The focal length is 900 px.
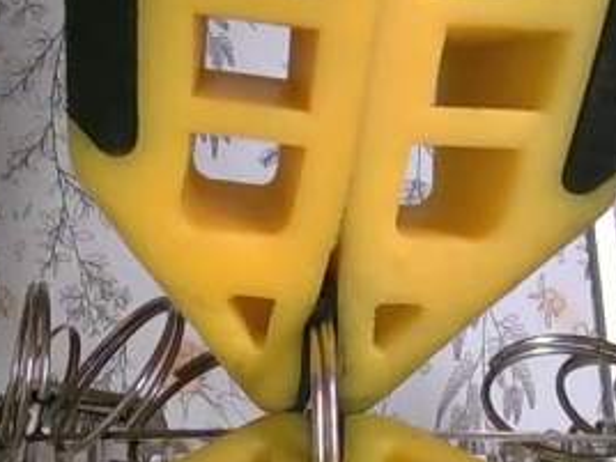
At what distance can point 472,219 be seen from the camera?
0.088 m

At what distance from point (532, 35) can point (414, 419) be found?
262mm

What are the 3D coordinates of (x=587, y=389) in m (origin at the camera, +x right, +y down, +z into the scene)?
(0.101, 0.057, 0.330)

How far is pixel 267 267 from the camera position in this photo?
0.279ft

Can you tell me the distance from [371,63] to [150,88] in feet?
0.062

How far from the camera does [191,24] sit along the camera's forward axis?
73 millimetres

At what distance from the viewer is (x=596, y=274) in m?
0.340

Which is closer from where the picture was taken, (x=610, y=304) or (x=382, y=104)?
(x=382, y=104)

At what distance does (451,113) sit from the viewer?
3.10 inches

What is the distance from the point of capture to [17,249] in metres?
0.336

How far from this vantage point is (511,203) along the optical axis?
84 mm

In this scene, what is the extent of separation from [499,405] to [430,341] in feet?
0.818

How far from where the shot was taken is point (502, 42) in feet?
0.270

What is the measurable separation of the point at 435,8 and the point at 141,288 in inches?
10.73

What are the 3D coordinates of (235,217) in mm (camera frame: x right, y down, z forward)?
(-7, -1, 86)

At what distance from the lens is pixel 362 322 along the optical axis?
0.089 m

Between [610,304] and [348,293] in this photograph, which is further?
[610,304]

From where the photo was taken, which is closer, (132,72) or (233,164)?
(132,72)

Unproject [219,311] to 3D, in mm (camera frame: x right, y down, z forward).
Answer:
(-8, 8, 87)

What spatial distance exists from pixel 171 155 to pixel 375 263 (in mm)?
22
